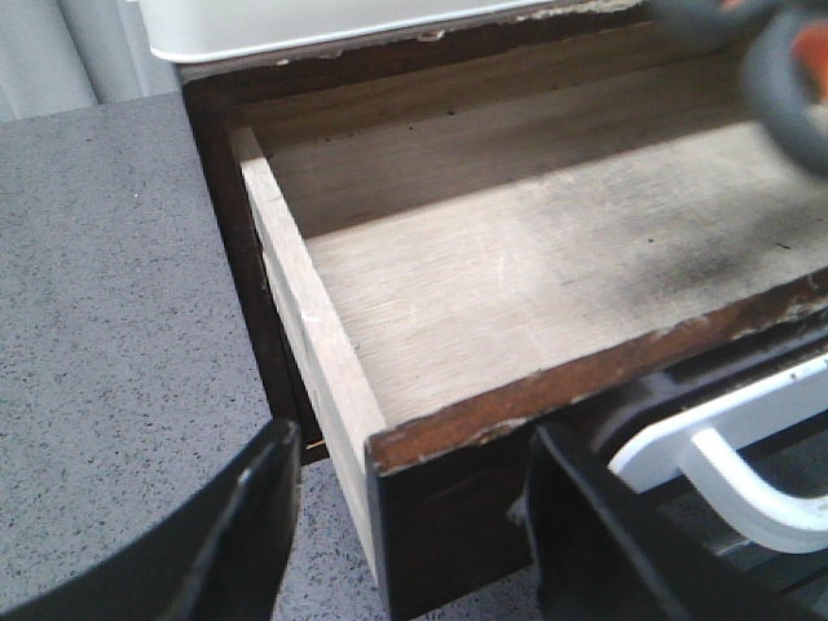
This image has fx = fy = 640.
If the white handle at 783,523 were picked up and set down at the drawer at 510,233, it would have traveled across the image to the left.
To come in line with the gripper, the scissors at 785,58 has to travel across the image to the left.
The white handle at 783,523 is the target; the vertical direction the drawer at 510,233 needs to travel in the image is down.
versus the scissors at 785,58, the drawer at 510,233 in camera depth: farther
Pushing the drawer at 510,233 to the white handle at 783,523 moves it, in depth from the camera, closer
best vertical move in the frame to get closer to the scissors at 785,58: up
